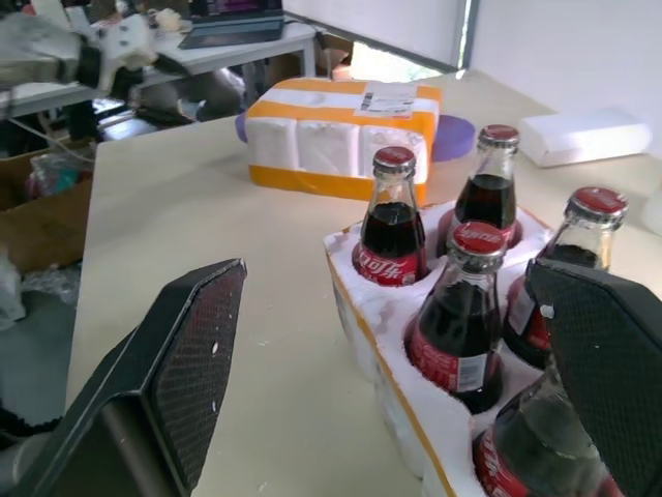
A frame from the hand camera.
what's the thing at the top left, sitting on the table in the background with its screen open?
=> a laptop
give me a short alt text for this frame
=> Gripper view of glass soda bottles in a white foam holder on a table.
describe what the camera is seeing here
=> Two black gripper fingers reach over a pale table where small glass bottles of dark soda with red caps stand in a white foam holder, with an orange-and-white package behind them.
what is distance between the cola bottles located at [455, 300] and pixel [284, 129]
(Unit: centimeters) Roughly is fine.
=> 36 centimeters.
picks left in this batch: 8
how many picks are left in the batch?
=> 8 picks
